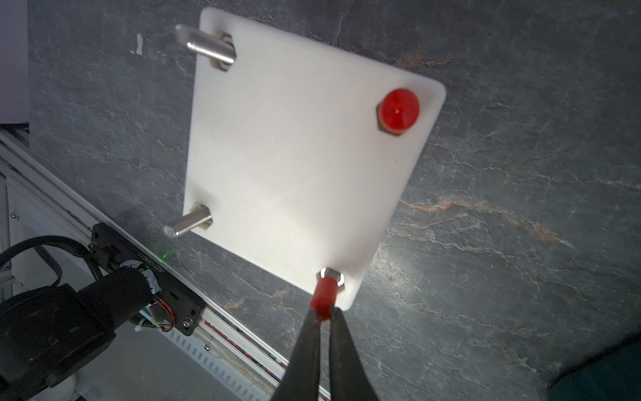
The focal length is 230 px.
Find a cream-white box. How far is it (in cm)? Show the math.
Pixel: (294, 156)
Edges: (233, 253), (328, 45)
Span in pixels = sqrt((328 - 233)^2 + (253 - 45)^2) = 229 px
Actual span: about 10.8 cm
Distance from the camera = focal length * actual span / span in pixels = 230 * 10.8 / 229 = 10.8 cm
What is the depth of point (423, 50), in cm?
16.9
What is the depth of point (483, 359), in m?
0.222
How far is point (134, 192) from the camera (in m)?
0.296
